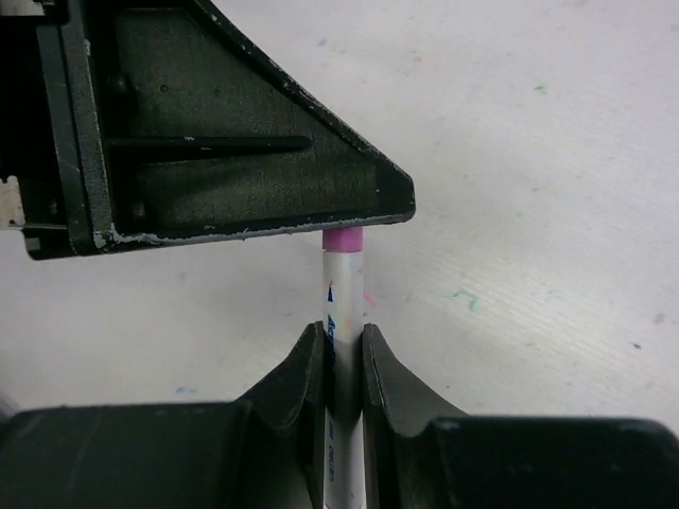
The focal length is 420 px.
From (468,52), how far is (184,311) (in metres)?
0.267

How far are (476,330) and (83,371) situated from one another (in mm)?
275

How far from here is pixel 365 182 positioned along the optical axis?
4.36 inches

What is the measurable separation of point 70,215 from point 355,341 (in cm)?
8.5

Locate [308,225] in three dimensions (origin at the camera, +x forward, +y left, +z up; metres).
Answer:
(0.106, 0.010, 0.009)

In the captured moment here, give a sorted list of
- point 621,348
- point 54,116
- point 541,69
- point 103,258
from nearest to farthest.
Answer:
point 54,116, point 621,348, point 541,69, point 103,258

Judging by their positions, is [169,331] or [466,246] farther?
[169,331]

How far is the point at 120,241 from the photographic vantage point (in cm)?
8.6

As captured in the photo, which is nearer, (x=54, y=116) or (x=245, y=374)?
(x=54, y=116)

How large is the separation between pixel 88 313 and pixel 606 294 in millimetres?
349

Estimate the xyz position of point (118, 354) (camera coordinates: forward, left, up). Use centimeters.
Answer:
(29.4, 16.3, -6.7)

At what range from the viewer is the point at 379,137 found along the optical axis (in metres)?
0.287

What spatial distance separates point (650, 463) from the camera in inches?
1.34

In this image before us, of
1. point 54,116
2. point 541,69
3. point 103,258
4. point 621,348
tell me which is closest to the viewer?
point 54,116

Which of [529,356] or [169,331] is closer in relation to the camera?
[529,356]

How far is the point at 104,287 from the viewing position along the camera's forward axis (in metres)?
0.306

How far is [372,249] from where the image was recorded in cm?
27.4

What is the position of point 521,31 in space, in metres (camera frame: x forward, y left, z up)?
(0.282, -0.118, 0.157)

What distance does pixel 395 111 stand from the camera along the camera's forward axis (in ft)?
0.945

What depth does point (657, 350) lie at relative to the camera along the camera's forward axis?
0.234m

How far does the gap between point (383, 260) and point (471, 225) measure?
60 millimetres

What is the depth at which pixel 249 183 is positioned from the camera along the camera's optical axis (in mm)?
103

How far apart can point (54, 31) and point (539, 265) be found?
250 millimetres
